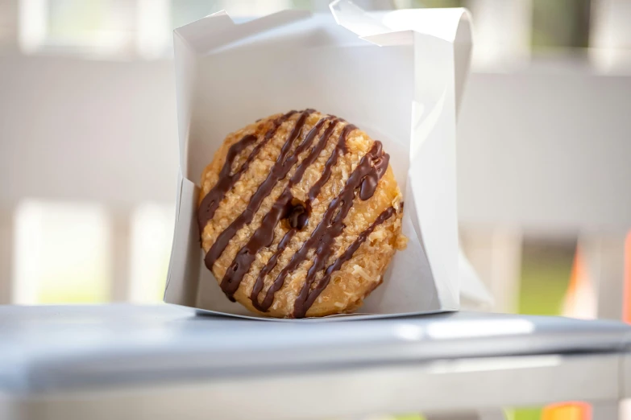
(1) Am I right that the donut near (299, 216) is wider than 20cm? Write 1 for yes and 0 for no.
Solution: 0
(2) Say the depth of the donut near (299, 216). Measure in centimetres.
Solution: 38.6
